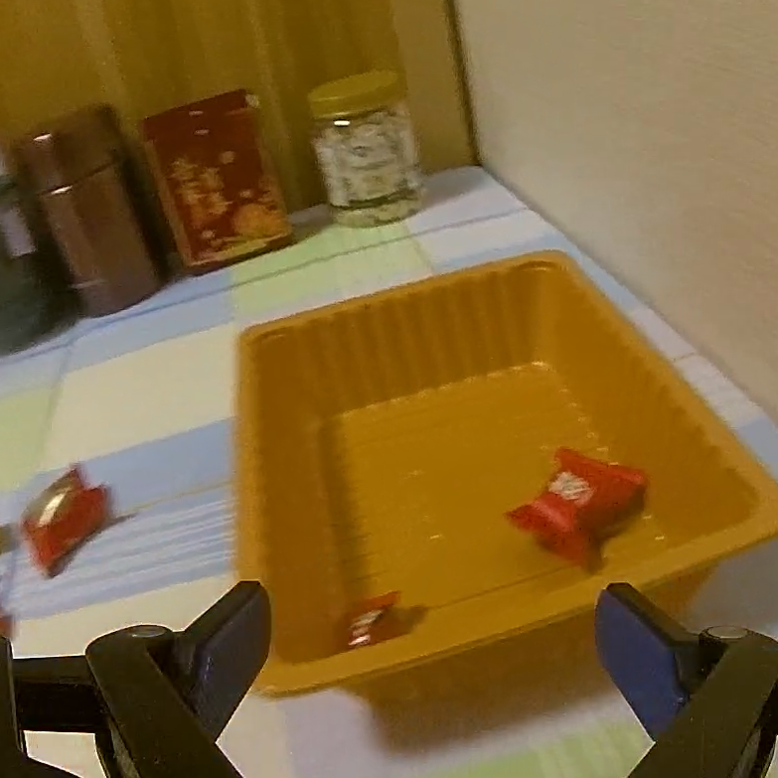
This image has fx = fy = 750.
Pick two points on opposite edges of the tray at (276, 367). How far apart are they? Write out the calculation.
True size ≈ 21.9 cm
Edges: (233, 521), (725, 422)
Apparent size = √((725 − 233)² + (521 − 422)²) = 502 px
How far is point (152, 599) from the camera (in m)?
0.38
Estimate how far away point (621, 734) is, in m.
0.27
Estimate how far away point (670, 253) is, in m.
0.47
